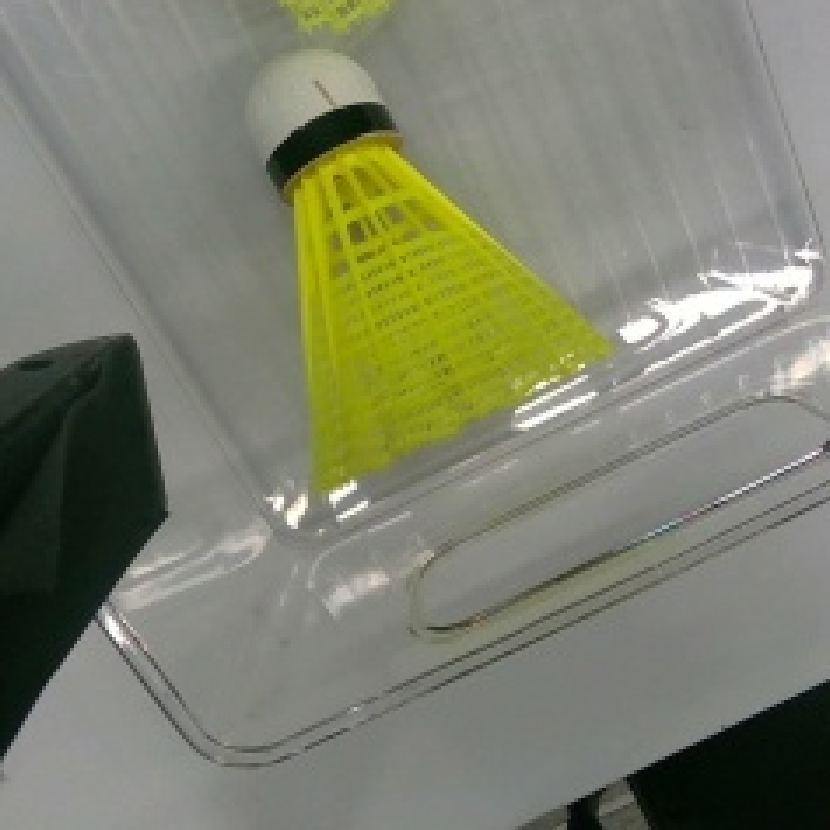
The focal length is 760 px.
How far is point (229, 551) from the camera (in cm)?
19.2
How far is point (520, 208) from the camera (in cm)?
17.6
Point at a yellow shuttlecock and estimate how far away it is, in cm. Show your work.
Location: (443, 330)
Opposite edges: (291, 56), (467, 426)
Size in the image = sqrt((467 - 291)**2 + (426 - 56)**2) = 410 px
Real size ~ 7.5 cm
Depth = focal length * real size / size in the image = 760 * 7.5 / 410 = 13.9 cm
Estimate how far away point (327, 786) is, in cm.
21.7
